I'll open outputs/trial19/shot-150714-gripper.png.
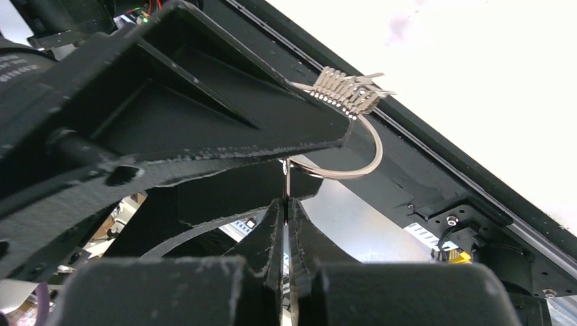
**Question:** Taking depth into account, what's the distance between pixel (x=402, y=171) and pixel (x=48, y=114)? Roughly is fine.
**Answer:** 38 cm.

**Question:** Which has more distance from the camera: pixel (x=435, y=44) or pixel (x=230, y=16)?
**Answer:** Pixel (x=230, y=16).

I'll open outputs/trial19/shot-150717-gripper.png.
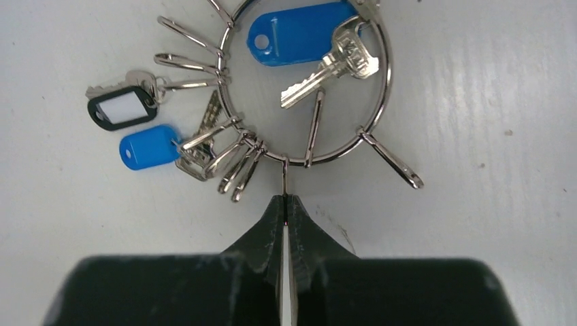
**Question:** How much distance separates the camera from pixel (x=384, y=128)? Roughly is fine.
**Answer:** 14 cm.

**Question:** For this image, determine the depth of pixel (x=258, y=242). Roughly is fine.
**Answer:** 9 cm.

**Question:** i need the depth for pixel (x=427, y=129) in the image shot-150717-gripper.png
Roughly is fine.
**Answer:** 13 cm.

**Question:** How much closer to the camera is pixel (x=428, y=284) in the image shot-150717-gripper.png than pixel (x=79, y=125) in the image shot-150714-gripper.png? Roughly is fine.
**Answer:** 6 cm.

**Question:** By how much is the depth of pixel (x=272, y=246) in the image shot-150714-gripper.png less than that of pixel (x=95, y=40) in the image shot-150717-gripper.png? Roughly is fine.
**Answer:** 9 cm.

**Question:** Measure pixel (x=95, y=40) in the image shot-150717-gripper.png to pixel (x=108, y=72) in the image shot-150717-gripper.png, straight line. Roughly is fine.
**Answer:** 2 cm.

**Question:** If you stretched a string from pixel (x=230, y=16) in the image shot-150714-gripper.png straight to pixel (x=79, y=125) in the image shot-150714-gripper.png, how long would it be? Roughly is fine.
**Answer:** 31 cm.

